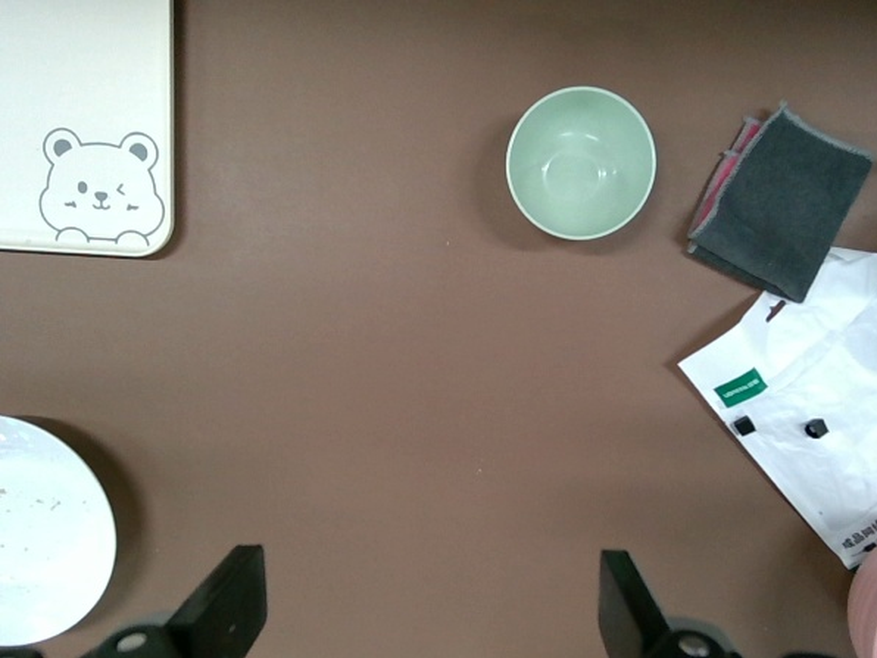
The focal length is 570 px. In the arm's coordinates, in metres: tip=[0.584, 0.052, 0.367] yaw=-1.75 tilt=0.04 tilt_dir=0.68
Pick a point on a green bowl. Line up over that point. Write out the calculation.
Green bowl: pixel (580, 150)
Where the gripper would land: (473, 384)
Offset right in the picture ≈ 0.097 m
Offset up in the picture ≈ 0.207 m
Picture right, in the arm's axes = (cos(yaw), sin(yaw)) = (cos(-1.75), sin(-1.75)) = (-0.178, -0.984)
Picture up, in the arm's axes = (-sin(yaw), cos(yaw)) = (0.984, -0.178)
Move = offset right · picture right + offset up · picture up = 0.097 · (-0.178, -0.984) + 0.207 · (0.984, -0.178) = (0.186, -0.132) m
Goal = tip + move = (0.584, 0.052) + (0.186, -0.132) = (0.770, -0.080) m
Distance to move = √(0.186² + (-0.132)²) = 0.228 m
Lined up before moving (within 0.02 m)? 0.228 ≥ 0.02, so no
